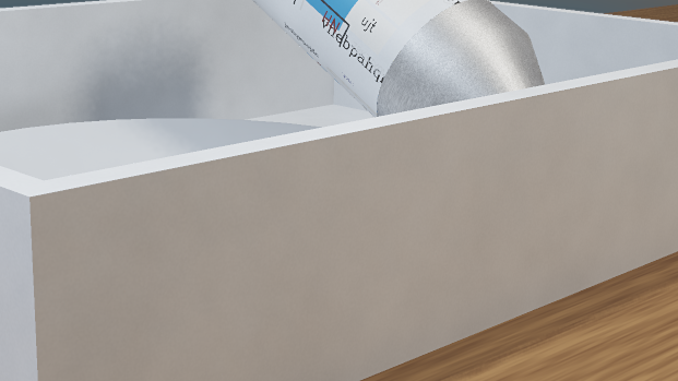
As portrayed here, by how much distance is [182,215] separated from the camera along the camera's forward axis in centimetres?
29.9

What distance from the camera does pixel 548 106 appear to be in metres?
0.403

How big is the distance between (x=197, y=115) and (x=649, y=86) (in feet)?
0.976

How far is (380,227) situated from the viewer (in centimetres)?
35.3

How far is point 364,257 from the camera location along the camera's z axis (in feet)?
1.151

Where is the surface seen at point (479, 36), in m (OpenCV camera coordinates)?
(0.056, -0.061, 0.486)

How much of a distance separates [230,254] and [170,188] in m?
0.028

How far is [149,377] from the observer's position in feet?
0.989

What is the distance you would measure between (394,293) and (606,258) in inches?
4.62

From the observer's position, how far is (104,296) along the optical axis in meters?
0.287

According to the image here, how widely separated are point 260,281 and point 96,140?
0.897 feet

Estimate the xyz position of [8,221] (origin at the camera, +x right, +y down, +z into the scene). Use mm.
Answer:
(-74, 7, 275)

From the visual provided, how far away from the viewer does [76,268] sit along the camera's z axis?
0.279 meters

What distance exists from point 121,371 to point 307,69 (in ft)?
1.478

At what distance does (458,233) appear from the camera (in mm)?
381

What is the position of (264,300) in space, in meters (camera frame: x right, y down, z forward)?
(-0.020, 0.029, 0.325)

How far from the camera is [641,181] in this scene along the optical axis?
456mm

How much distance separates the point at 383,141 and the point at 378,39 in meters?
0.159
